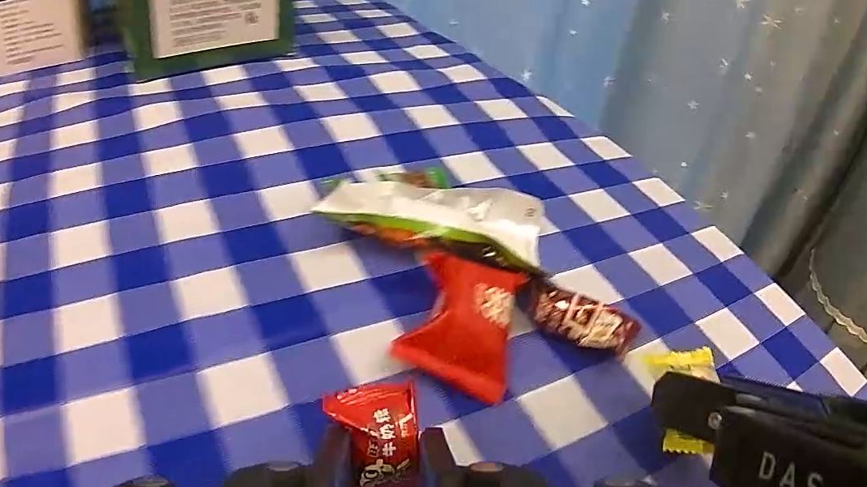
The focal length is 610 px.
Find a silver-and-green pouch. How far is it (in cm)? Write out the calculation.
Pixel: (446, 212)
Opposite edges: (330, 191), (538, 235)
Apparent size = √((538 - 330)² + (235 - 191)²) = 213 px
Physical size ≈ 10.7 cm
Depth = focal length × physical size / apparent size = 610 × 10.7 / 213 = 30.6 cm
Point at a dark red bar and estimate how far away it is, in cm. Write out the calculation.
Pixel: (579, 318)
Opposite edges: (571, 344), (590, 297)
Apparent size = √((590 - 571)² + (344 - 297)²) = 51 px
Physical size ≈ 2.2 cm
Depth = focal length × physical size / apparent size = 610 × 2.2 / 51 = 26.3 cm
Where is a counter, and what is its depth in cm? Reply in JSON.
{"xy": [96, 265], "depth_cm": 26.3}
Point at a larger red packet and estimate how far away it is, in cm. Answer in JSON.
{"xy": [465, 326], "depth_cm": 23.3}
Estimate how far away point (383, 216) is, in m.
0.275
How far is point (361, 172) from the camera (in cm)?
33.9
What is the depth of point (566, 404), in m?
0.234
